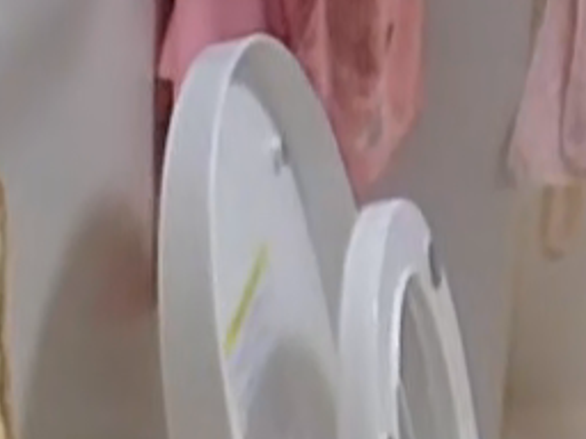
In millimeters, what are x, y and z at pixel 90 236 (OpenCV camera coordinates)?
(-148, 12, 1139)

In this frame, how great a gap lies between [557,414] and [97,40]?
1.246m

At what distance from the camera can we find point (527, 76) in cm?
149.1

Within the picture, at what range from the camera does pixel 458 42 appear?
140.5 cm

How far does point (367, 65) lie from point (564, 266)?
83.6cm

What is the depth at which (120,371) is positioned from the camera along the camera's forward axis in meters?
1.278

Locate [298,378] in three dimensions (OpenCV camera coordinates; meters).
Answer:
(0.005, 0.112, 1.086)

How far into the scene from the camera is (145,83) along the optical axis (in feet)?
3.817

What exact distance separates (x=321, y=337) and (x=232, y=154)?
0.168m

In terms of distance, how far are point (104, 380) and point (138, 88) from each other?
0.851 ft

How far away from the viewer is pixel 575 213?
1901 millimetres

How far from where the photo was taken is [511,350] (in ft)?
6.643

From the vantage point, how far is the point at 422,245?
1052mm

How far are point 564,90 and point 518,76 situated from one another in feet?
0.168

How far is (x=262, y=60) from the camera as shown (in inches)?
39.83

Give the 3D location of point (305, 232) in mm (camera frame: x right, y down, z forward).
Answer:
(10, 9, 1131)

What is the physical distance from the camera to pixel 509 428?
215.6cm
